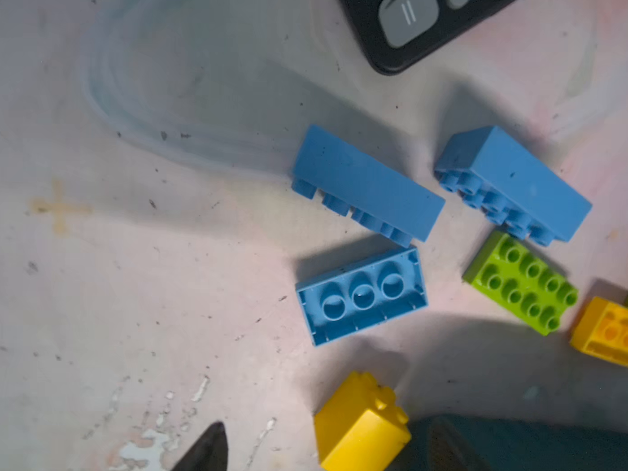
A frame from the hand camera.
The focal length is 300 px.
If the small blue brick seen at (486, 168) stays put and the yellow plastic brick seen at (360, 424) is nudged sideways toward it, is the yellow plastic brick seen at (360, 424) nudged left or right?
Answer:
Right.
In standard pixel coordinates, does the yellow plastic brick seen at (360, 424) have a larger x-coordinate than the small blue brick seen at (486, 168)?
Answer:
No.
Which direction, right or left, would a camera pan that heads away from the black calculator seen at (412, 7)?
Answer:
Left.
